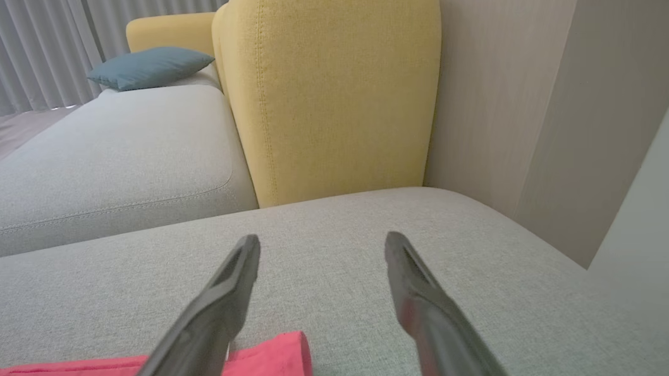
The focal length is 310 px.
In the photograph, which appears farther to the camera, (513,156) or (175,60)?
(175,60)

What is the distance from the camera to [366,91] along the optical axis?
0.472m

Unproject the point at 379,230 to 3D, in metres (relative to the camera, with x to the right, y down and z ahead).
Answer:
(0.048, 0.046, 0.337)

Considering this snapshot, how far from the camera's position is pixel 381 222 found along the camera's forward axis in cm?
35.5

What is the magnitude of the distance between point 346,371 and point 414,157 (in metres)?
0.429

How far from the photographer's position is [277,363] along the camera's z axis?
17.2 centimetres

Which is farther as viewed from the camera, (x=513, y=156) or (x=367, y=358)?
(x=513, y=156)

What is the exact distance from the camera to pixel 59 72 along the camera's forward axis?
9.434 feet

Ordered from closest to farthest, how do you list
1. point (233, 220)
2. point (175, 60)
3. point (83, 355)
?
point (83, 355) → point (233, 220) → point (175, 60)

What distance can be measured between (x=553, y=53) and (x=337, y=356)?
394mm

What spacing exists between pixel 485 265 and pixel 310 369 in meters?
0.192

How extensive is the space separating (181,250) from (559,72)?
0.452 m

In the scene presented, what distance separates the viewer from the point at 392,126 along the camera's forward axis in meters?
0.511

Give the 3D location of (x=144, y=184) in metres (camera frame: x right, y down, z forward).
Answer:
(-0.323, -0.007, 0.514)

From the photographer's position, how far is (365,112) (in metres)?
0.485

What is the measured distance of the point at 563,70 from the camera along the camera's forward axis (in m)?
0.366

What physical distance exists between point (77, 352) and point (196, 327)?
8.08 inches

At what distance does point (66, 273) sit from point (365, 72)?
0.428 metres

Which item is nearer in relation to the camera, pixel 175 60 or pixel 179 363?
pixel 179 363

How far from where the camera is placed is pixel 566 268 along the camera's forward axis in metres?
0.288

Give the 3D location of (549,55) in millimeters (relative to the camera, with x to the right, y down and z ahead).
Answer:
(242, -149, 373)

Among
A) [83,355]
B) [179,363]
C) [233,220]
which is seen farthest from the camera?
[233,220]

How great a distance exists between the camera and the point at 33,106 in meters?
2.887
